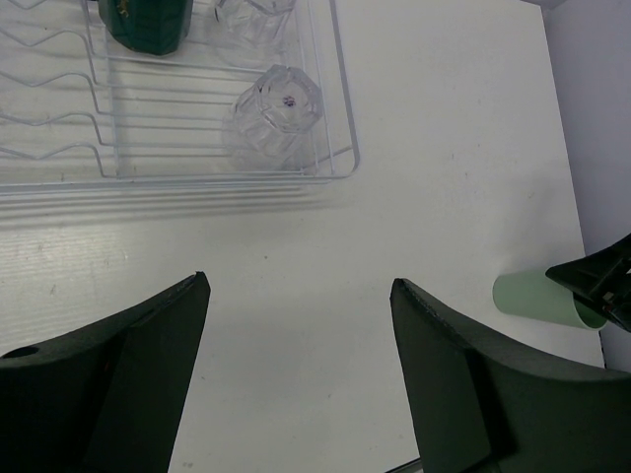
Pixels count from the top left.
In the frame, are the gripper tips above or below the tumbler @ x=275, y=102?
below

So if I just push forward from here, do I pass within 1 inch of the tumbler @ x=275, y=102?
no

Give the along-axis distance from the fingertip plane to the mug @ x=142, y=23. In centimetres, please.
about 28.8 centimetres

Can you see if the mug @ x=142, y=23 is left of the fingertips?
yes

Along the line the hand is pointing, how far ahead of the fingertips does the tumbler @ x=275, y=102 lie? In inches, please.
about 9.1 inches

